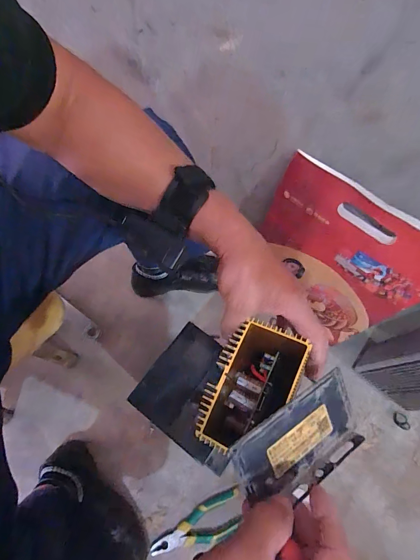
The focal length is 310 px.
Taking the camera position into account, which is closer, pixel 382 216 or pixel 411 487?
pixel 382 216

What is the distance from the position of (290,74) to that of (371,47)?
0.280 feet

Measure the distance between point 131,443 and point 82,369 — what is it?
7.94 inches

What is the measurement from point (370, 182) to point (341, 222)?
66 mm

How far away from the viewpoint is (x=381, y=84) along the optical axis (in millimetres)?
329

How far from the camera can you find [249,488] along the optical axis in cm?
23.2

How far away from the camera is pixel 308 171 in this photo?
452 millimetres

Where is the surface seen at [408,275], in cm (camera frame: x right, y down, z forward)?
(28.5, -0.7, 46.5)

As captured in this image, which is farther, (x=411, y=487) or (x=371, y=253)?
(x=411, y=487)

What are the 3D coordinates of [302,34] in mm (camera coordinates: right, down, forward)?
(96, -254, 332)

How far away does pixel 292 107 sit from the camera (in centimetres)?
39.2

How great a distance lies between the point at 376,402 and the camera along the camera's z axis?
710mm

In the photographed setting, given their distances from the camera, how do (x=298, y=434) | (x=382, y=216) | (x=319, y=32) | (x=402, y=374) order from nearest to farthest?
(x=298, y=434)
(x=319, y=32)
(x=382, y=216)
(x=402, y=374)

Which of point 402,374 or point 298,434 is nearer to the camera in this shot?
point 298,434

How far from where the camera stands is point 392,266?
46.8cm

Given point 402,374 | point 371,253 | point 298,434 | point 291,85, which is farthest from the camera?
point 402,374

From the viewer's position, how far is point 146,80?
460mm

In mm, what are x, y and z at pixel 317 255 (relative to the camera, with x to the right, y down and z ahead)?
(184, -42, 548)

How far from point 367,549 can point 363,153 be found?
0.691 metres

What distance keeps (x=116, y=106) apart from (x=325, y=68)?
22.9cm

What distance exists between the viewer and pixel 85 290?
0.792m

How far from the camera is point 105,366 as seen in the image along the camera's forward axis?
725mm

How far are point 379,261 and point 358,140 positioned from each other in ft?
0.595
